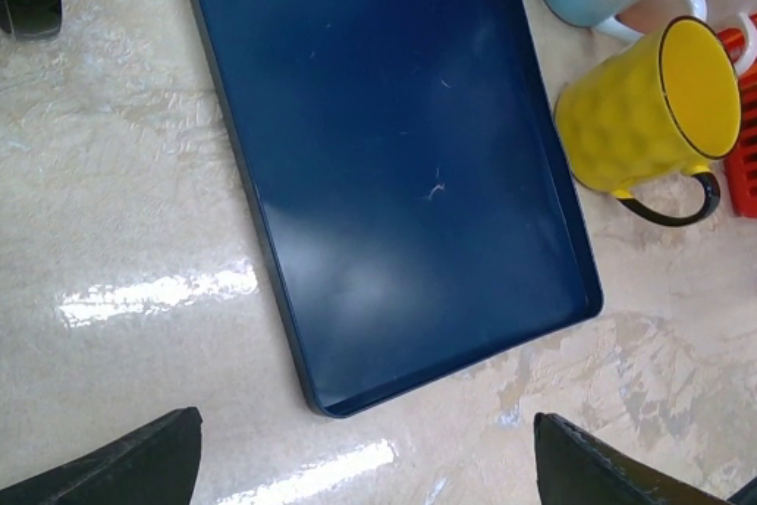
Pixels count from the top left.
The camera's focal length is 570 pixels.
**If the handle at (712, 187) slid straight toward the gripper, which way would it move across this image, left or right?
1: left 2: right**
1

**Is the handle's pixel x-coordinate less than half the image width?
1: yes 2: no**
2

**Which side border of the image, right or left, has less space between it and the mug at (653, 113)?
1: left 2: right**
2

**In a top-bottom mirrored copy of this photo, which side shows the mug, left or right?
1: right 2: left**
1

